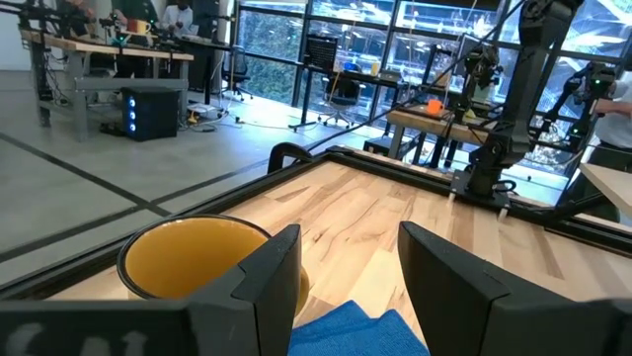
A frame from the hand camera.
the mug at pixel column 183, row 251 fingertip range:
21.3 cm
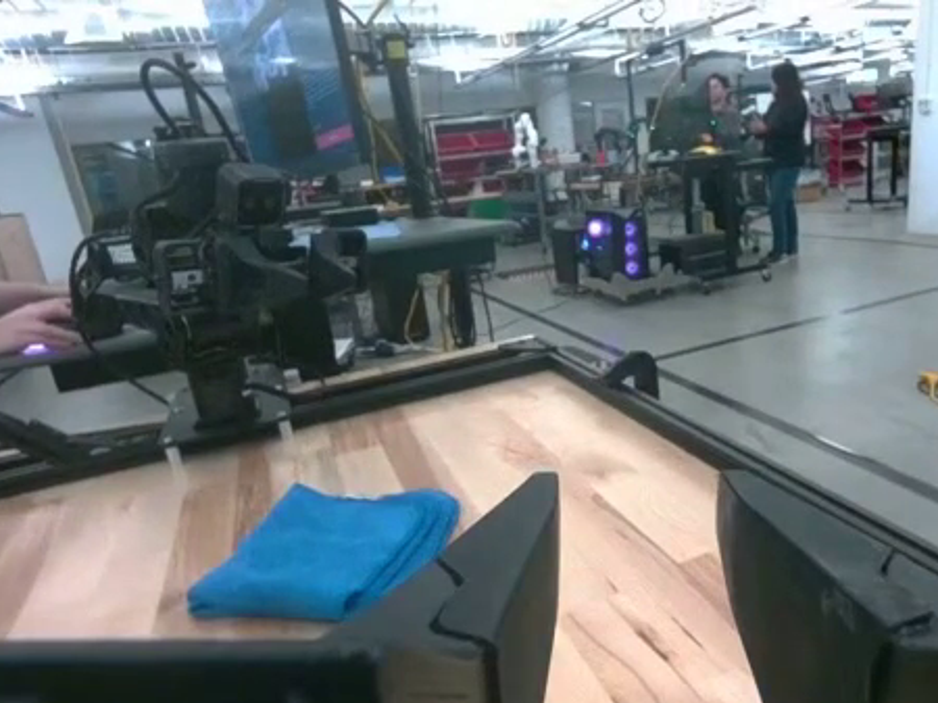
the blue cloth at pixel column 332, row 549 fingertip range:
40.4 cm
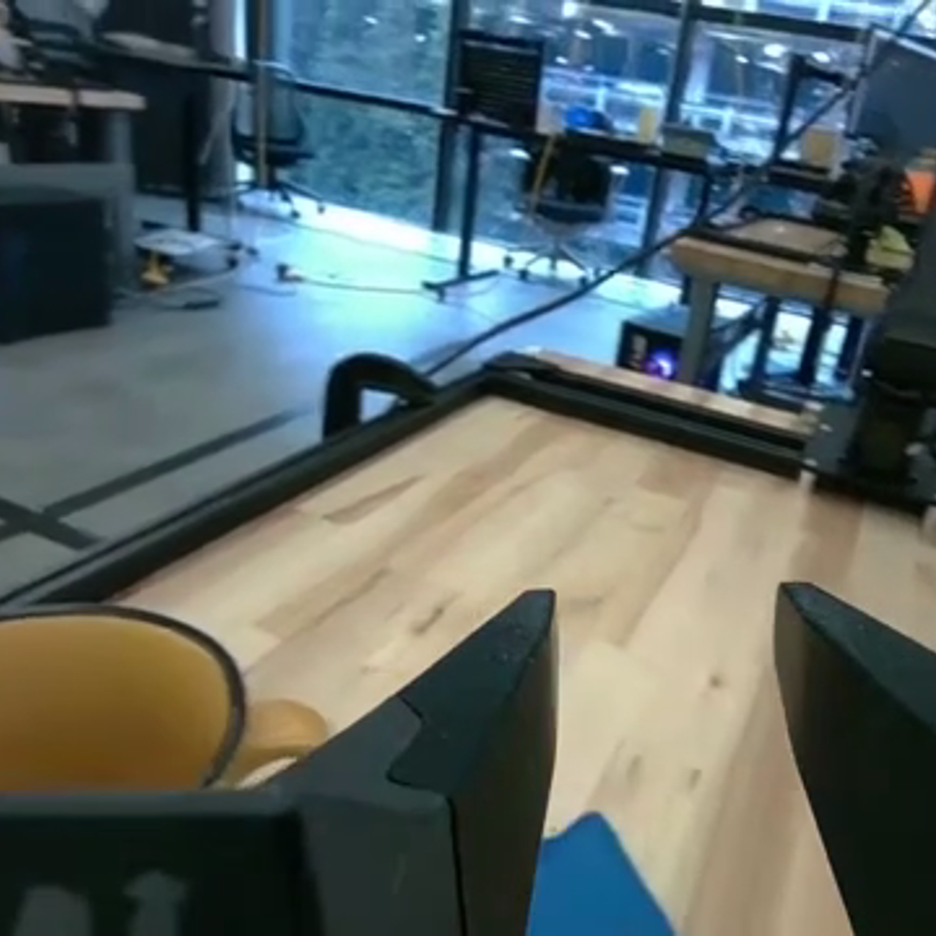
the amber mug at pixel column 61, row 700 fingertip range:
25.2 cm
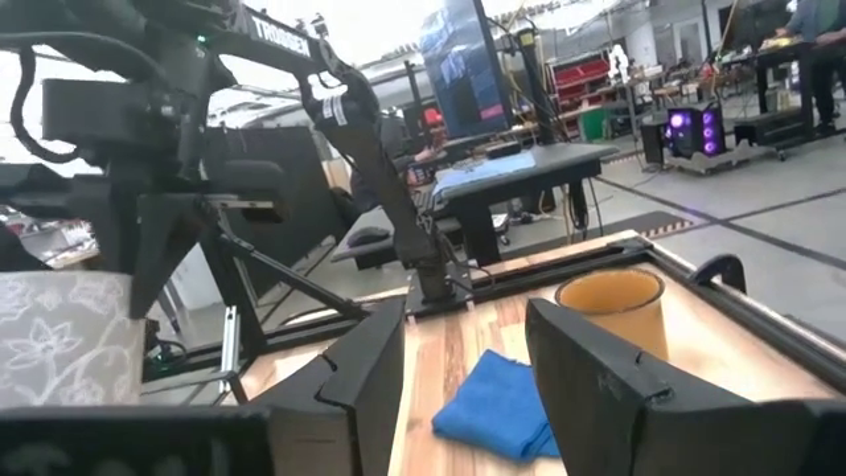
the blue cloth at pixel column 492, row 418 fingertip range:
38.1 cm
